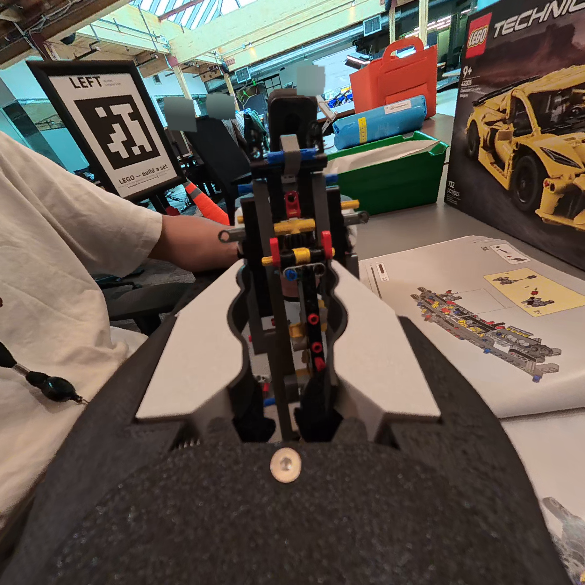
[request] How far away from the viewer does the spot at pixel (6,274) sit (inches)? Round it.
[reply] Close to 11in.
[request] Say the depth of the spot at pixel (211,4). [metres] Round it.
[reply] That's 4.85m.
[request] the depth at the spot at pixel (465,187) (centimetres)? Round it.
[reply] 43cm from the camera.
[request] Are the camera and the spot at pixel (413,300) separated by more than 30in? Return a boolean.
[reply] False
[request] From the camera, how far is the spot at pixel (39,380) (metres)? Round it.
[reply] The depth is 0.27m.
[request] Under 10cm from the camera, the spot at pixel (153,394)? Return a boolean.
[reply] True
